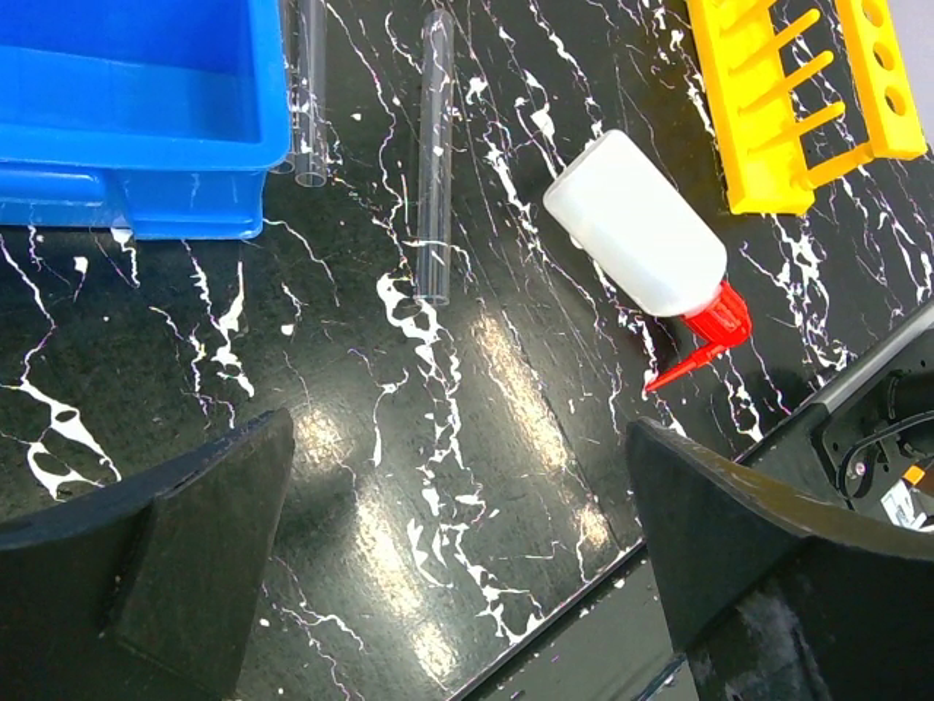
For the fingertips to be even with the yellow rack at (x=769, y=178), the arm must advance 29 centimeters.
Counting only the direction the gripper points, the blue bin at (x=143, y=108) is ahead of the jaw tips by 18 centimeters.
To line the gripper up with the squeeze bottle at (x=620, y=211), it needs to move 8 centimeters to the right.
Only counting the approach direction, the squeeze bottle at (x=620, y=211) is forward of the fingertip plane by 18 centimeters.
The left/right displacement of the blue bin at (x=143, y=108) relative to the tool tip is 15 centimeters to the left.
